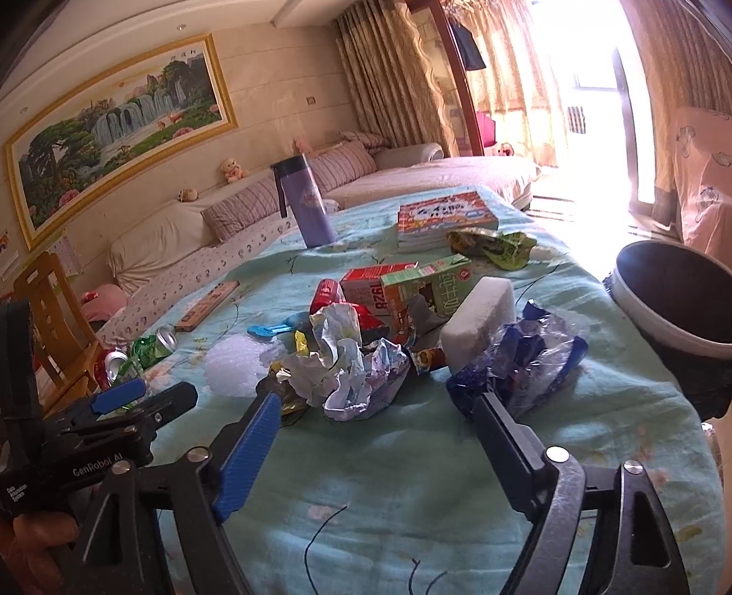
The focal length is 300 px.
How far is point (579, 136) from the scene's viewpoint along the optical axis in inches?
89.15

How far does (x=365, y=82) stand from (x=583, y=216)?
90.31 inches

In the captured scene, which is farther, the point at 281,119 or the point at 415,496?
the point at 281,119

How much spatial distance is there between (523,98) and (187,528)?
3.89 m

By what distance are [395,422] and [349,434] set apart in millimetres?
36

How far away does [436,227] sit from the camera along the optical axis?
1.399ft

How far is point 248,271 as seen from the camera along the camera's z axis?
59.5cm

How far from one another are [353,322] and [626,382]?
0.20 m

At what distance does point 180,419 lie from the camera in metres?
0.26

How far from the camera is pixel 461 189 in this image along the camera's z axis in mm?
689

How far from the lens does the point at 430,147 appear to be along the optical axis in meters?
2.19

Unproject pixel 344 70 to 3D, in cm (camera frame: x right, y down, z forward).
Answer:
(-24.2, -239.9, 245.3)

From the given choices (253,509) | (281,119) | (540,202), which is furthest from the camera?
(281,119)

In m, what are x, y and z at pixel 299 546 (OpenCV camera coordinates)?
(-0.043, 0.150, 0.130)

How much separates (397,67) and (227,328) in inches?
104.36

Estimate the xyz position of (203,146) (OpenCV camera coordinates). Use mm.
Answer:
(-1318, -1240, 1924)

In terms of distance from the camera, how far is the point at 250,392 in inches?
9.43

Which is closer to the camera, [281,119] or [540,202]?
[540,202]

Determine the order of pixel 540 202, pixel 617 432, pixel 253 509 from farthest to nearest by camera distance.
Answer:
pixel 540 202
pixel 253 509
pixel 617 432

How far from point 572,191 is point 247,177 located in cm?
272.6

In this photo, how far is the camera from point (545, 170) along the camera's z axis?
2695 mm

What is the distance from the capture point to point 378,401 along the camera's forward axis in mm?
194

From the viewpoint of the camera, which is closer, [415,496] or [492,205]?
[415,496]
